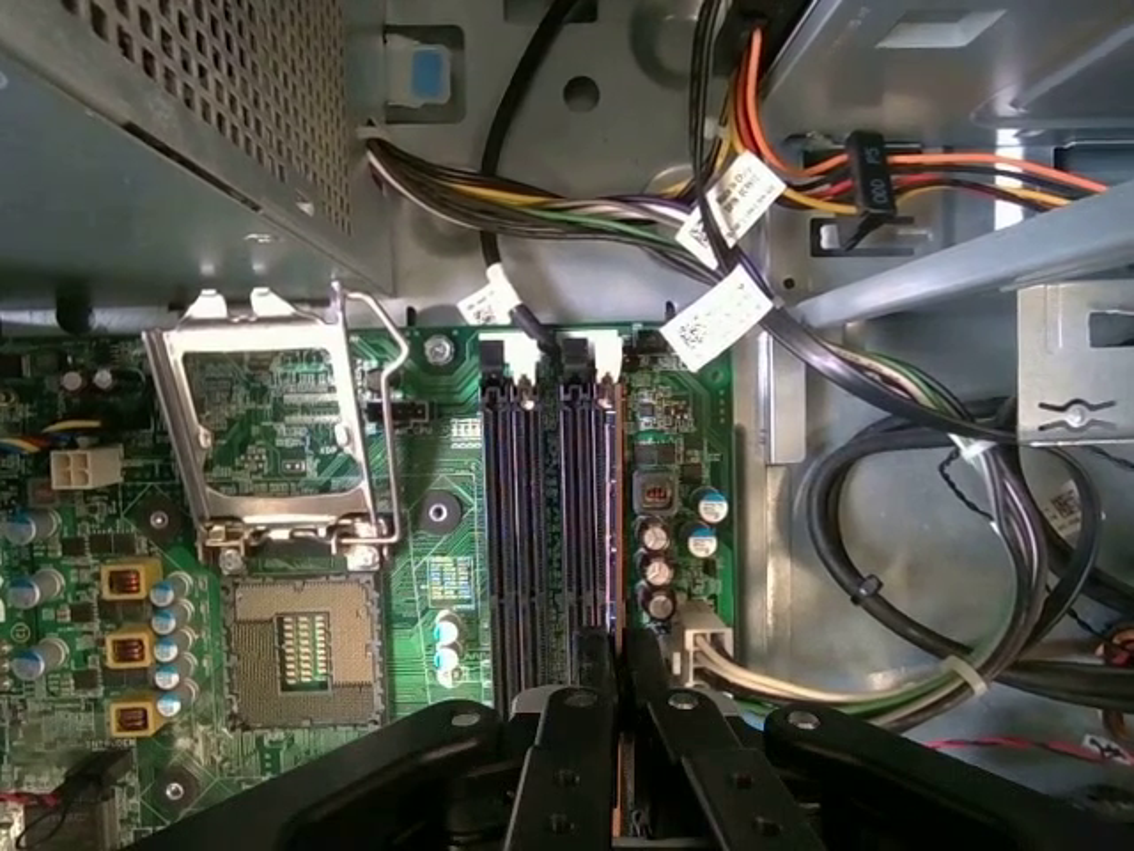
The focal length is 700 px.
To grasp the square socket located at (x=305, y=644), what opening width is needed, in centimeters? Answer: 4.1
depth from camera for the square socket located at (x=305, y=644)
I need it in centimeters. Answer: 18.9
